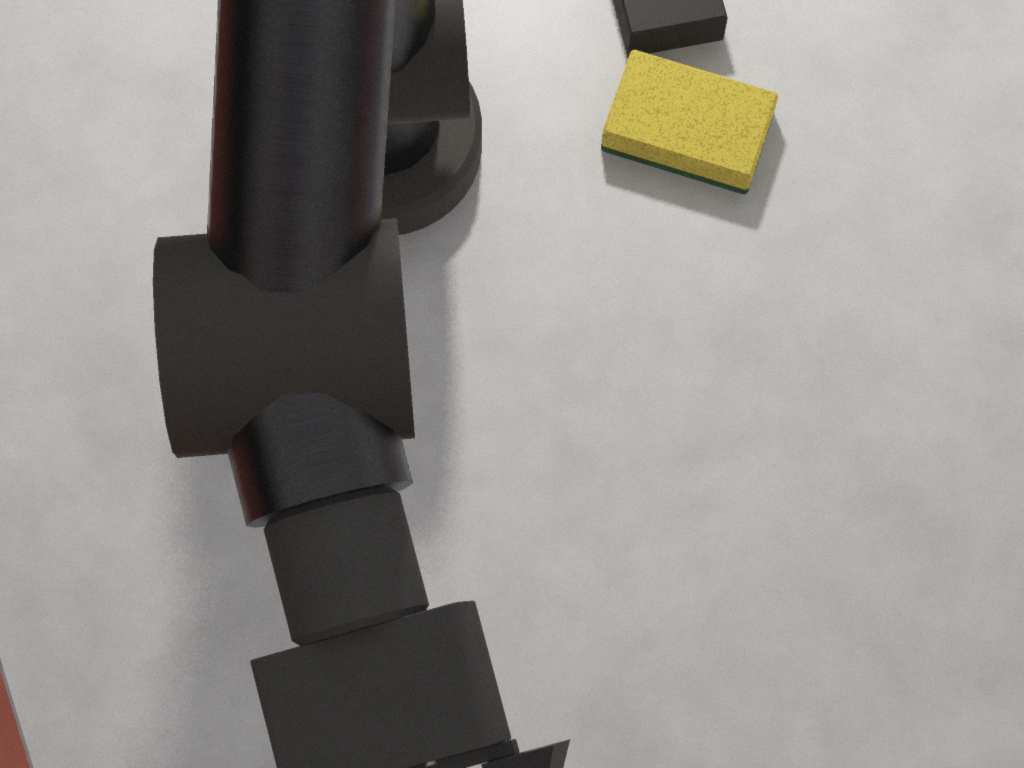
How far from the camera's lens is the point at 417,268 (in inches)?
53.58

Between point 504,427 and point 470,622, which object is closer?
point 470,622

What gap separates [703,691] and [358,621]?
1.332ft

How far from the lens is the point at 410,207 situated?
4.389 ft

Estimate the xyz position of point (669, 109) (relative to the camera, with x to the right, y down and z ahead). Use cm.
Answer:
(9.2, -16.0, 137.1)

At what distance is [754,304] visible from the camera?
1356 mm

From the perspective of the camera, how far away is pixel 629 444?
1.325 metres

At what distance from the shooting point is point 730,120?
4.492 feet

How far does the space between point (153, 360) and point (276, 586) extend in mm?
152

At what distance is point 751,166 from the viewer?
4.459ft

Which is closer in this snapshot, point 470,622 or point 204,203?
point 470,622

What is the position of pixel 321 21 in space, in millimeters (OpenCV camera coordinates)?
(-72, -136, 885)

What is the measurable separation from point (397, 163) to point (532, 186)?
0.090 meters

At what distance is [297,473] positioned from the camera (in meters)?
0.915

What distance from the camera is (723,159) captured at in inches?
53.56

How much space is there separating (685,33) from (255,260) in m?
0.547

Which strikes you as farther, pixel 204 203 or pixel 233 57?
pixel 204 203

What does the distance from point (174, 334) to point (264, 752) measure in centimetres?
41.4

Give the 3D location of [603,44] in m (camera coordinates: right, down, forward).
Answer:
(0.055, -0.204, 1.413)

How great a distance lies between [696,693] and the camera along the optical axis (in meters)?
1.276

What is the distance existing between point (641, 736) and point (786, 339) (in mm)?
246
